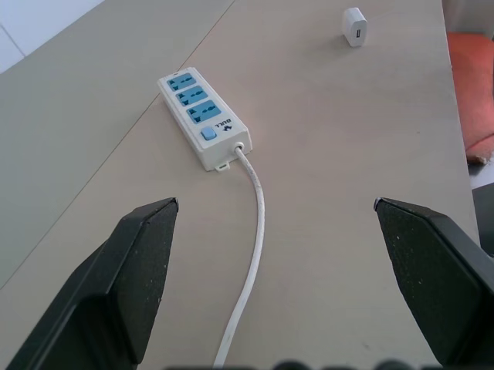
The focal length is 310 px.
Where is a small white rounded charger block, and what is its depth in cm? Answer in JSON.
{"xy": [356, 25], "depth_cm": 43.4}
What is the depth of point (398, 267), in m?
0.090
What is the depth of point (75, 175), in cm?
36.9
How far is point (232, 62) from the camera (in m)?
0.475
